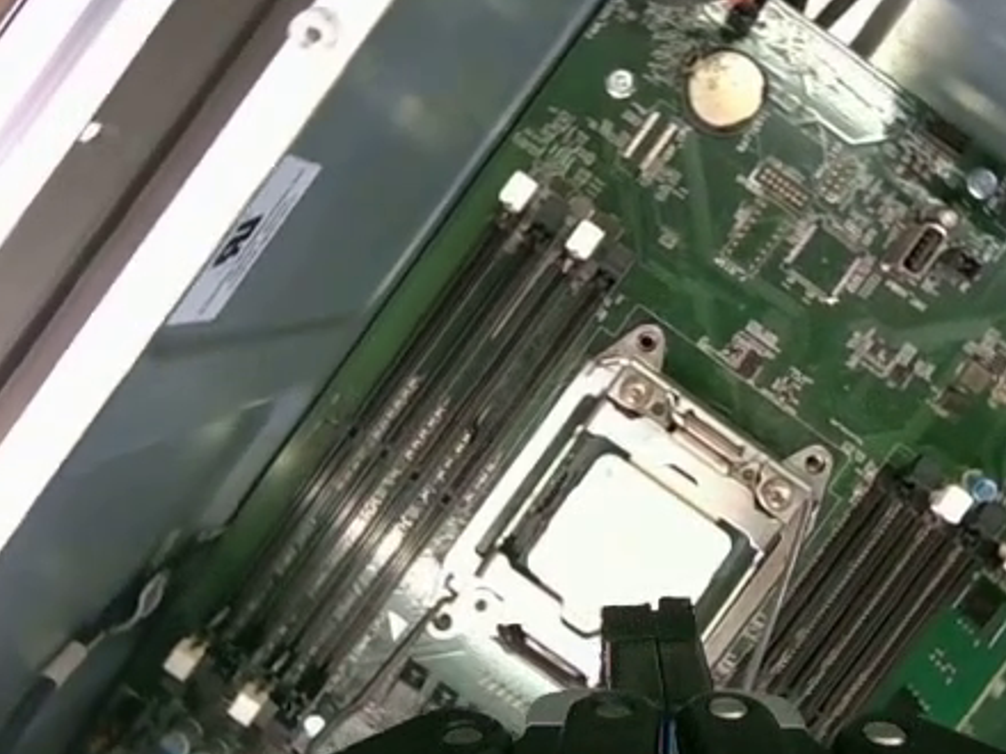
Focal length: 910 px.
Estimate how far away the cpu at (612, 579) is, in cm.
23.9
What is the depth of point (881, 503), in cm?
24.0
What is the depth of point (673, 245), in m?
0.24
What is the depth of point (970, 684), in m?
0.22
